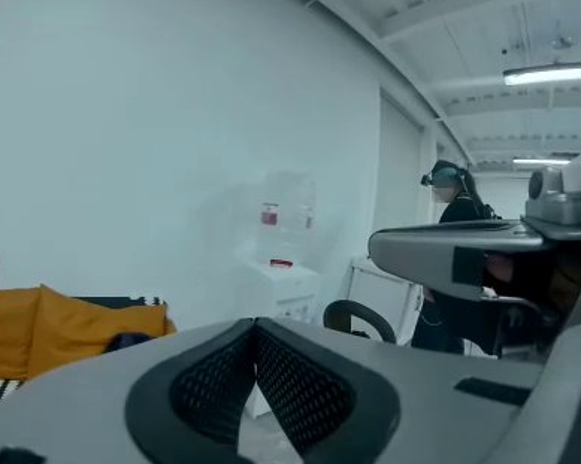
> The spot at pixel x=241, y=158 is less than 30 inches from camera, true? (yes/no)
No
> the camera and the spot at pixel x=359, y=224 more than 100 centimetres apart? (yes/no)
Yes
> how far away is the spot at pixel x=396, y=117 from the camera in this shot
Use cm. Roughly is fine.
250 centimetres
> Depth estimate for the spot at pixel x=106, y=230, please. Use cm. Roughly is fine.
75 centimetres
